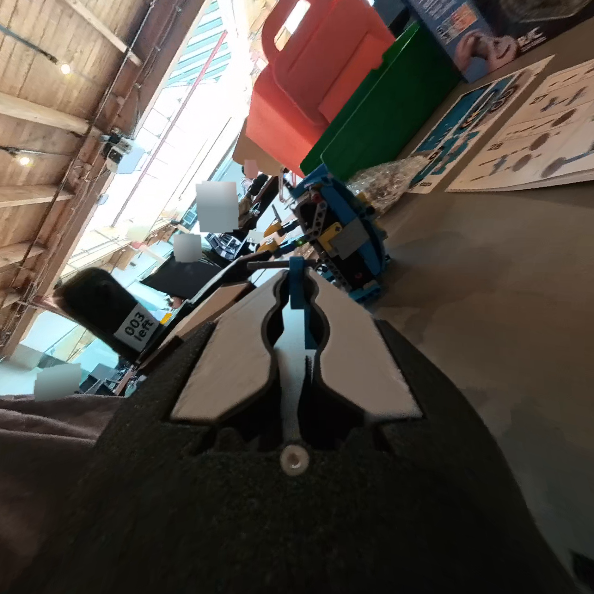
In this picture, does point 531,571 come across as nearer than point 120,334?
Yes

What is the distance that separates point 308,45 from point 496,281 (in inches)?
24.38

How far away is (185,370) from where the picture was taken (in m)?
0.08

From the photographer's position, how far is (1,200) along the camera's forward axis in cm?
331.0

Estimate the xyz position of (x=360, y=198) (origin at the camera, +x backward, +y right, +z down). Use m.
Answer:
(-0.232, 0.058, -0.090)

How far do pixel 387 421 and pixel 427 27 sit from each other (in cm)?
49.2

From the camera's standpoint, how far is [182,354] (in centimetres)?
8.1

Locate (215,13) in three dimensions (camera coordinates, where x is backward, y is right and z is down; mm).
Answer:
(-4565, -1440, -5054)

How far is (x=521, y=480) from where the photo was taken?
0.355 ft

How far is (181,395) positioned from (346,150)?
0.44m

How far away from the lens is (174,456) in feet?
0.18

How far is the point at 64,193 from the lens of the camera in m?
4.30

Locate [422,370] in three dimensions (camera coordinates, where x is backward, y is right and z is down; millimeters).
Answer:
(-75, 37, 22)

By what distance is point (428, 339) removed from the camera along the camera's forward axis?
18.3cm

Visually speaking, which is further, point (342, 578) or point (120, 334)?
point (120, 334)

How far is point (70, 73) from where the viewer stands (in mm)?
3319

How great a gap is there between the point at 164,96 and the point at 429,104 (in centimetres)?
620.4

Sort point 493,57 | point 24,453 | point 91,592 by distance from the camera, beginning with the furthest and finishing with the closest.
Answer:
point 493,57
point 24,453
point 91,592

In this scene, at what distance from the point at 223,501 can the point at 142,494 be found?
0.60 inches

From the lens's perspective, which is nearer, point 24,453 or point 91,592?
point 91,592

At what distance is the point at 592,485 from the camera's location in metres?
0.09

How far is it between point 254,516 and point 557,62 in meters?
0.42

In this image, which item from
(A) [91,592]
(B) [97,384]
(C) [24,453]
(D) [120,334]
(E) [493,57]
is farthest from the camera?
(B) [97,384]
